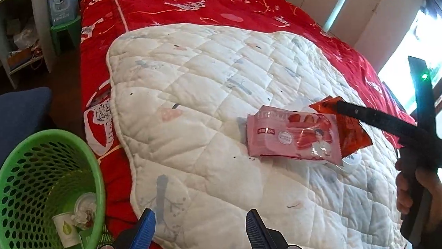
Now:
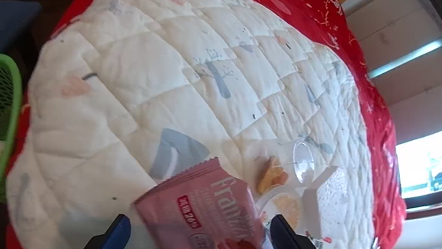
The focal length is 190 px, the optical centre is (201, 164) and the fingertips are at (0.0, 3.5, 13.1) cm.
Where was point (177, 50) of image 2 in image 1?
[209, 78]
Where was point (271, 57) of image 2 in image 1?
[254, 60]
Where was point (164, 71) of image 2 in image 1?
[214, 90]
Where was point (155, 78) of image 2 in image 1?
[214, 95]
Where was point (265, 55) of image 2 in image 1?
[250, 61]
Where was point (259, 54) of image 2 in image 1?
[247, 62]
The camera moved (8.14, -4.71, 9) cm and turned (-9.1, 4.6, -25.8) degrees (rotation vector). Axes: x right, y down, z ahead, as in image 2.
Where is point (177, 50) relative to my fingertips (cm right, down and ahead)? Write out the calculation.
Same point in image 1: (209, 78)
Lens distortion: too large to triangulate
Estimated depth ≈ 15.7 cm
Right of the camera ≈ -2.3 cm
Down from the camera ≈ -11.0 cm
From the fingertips = (right, down, depth) − fingertips = (-2.3, -11.0, 15.7) − (0.0, 3.5, 13.1) = (-2.3, -14.5, 2.6) cm
Would the fingertips close on that exact spot? no
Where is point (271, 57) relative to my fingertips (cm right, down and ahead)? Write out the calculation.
Same point in image 1: (254, 60)
Lens distortion: too large to triangulate
Estimated depth ≈ 24.2 cm
Right of the camera ≈ 10.7 cm
Down from the camera ≈ -16.5 cm
From the fingertips = (right, down, depth) − fingertips = (10.7, -16.5, 24.2) − (0.0, 3.5, 13.1) = (10.7, -20.0, 11.1) cm
Would the fingertips close on that exact spot? no
